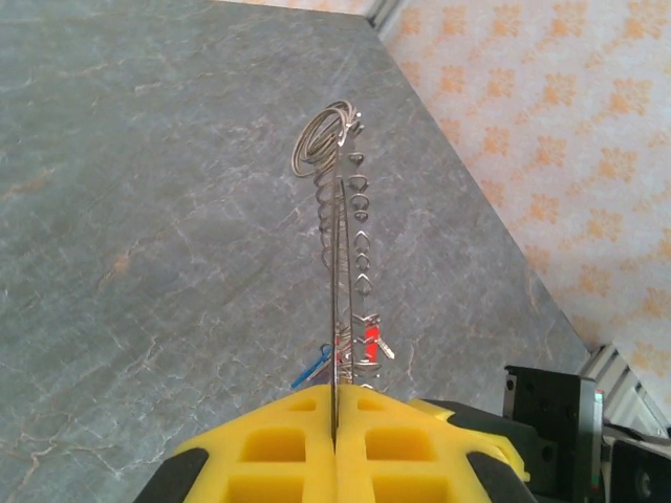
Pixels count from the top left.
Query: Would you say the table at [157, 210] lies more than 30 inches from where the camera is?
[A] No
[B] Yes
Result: A
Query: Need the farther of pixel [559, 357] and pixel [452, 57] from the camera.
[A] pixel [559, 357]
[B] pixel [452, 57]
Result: B
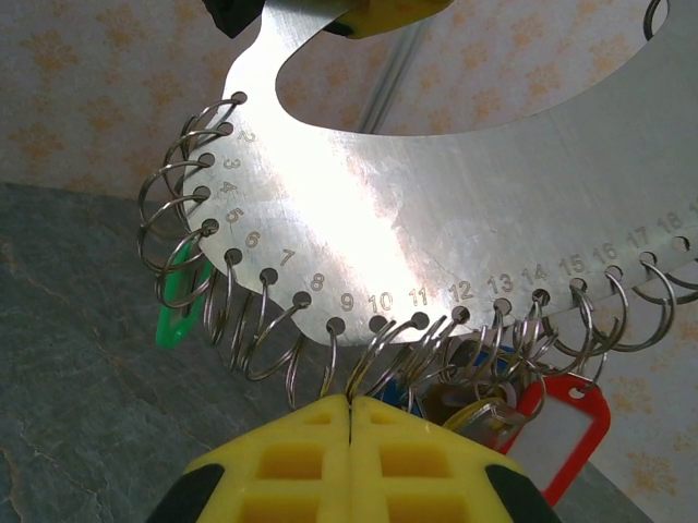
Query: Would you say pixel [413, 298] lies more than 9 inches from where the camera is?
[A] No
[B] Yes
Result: A
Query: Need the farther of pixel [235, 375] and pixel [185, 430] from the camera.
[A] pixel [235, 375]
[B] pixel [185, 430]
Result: A
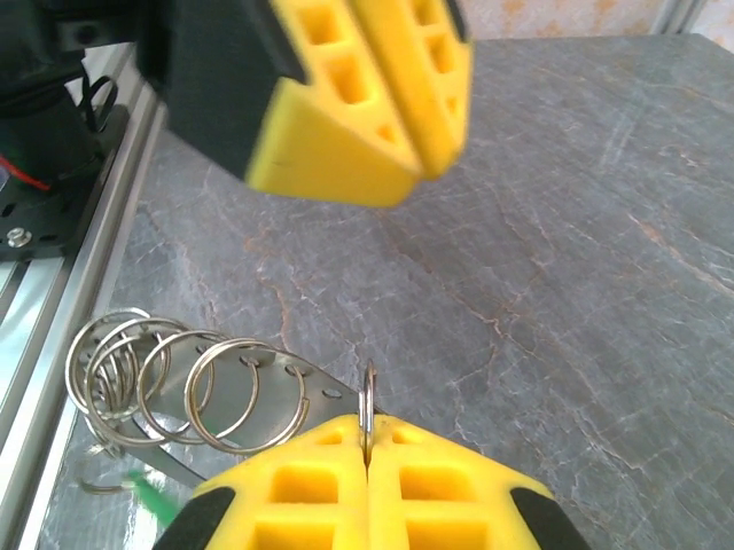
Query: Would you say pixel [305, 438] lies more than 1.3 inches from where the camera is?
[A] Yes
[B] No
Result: A
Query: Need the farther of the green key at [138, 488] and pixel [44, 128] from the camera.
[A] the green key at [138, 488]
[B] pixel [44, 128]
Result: B
